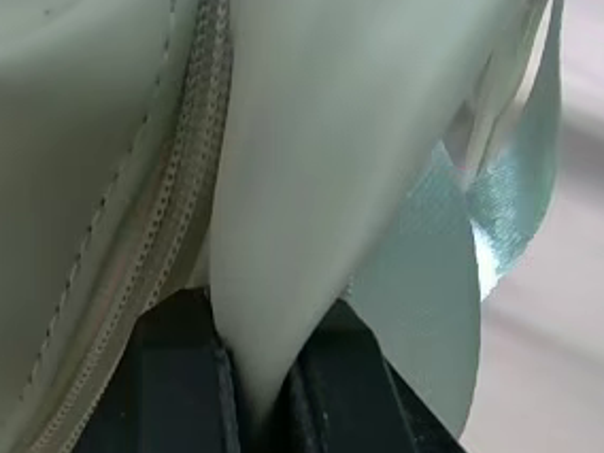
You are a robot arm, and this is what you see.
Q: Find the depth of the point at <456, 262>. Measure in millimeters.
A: 110
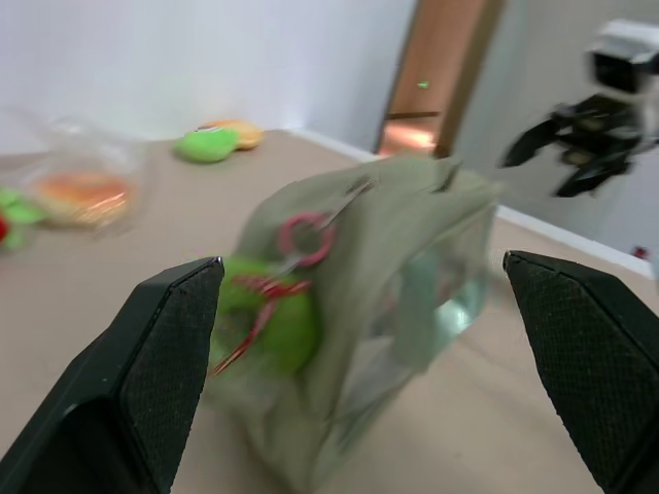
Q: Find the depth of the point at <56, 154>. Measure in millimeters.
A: 447
